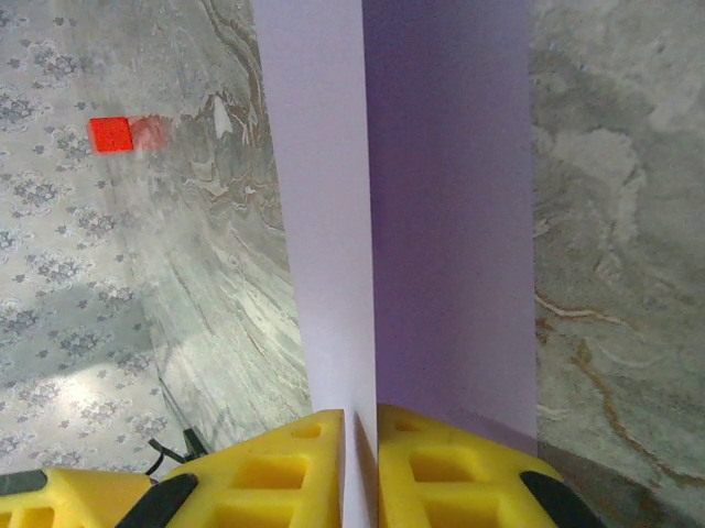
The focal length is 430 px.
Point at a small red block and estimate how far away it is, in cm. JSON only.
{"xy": [111, 134], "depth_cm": 38.4}
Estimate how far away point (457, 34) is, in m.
0.08
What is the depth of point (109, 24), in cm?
35.4
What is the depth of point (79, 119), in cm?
62.2
